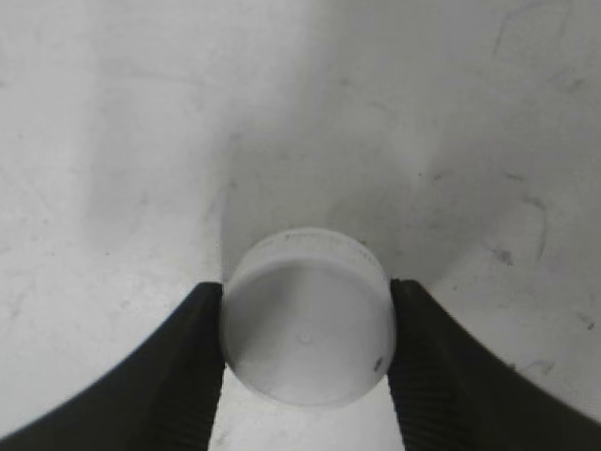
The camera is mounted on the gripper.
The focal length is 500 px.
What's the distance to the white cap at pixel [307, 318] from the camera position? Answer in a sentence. The camera is 0.107m from the white cap at pixel [307, 318].
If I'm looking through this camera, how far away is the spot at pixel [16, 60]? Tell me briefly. Close to 0.112m.
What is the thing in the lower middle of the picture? It is a round, smooth white object that looks like a cap or lid.
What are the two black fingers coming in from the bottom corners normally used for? They are normally used for gripping and holding things.
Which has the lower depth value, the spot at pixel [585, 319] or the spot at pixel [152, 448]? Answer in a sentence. Pretty sure it's the spot at pixel [152, 448].
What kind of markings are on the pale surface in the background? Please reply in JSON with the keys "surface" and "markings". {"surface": "pale grey", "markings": "dark scuffs and scratches"}
